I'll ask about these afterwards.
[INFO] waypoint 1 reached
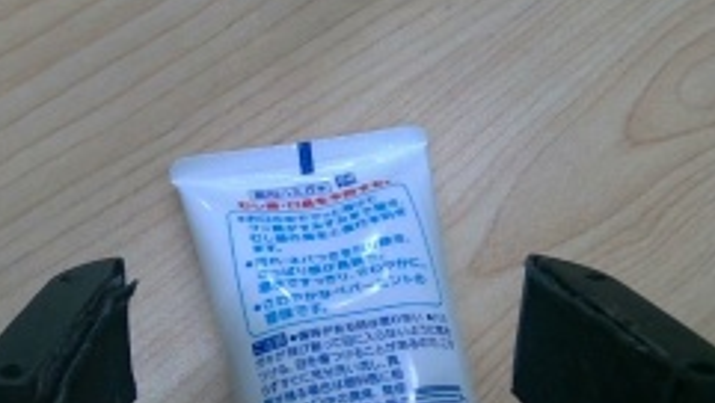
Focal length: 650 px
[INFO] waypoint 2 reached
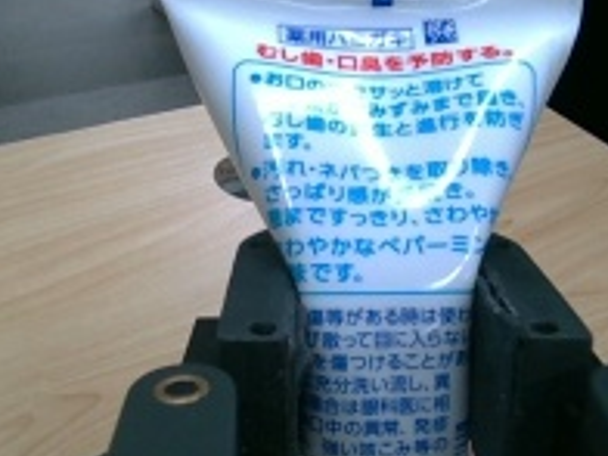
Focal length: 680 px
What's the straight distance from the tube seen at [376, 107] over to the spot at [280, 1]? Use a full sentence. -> The 3D distance between the tube seen at [376, 107] and the spot at [280, 1] comes to 2.1 cm.
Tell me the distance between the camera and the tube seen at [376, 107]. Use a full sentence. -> The picture puts the tube seen at [376, 107] at a depth of 9.3 cm.
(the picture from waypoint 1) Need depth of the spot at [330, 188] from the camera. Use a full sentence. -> Looking through the camera, the spot at [330, 188] is about 15.5 cm away.
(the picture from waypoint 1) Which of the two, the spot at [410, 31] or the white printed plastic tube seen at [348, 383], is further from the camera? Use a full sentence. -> Between the white printed plastic tube seen at [348, 383] and the spot at [410, 31], the one that lies farther from the camera is the spot at [410, 31].
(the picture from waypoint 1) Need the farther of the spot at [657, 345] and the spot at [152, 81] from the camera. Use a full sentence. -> In terms of distance to the camera, between the spot at [657, 345] and the spot at [152, 81] the larger belongs to the spot at [152, 81].
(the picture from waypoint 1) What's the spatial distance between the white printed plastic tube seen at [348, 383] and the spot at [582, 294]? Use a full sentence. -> The spot at [582, 294] lies at a distance from the white printed plastic tube seen at [348, 383] of about 4.9 cm.
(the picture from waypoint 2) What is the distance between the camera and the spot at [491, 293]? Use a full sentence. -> Along the camera's viewing axis, the spot at [491, 293] is 8.8 cm out.
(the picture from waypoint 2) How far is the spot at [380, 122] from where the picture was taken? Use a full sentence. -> The depth at the spot at [380, 122] is 9.2 cm.
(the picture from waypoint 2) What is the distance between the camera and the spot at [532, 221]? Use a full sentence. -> Along the camera's viewing axis, the spot at [532, 221] is 39.2 cm out.
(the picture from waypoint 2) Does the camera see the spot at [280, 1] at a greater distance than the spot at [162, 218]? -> No.
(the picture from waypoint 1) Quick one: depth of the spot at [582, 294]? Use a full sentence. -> The distance between the lens and the spot at [582, 294] is 8.9 cm.
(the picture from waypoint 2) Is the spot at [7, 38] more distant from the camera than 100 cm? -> Yes.
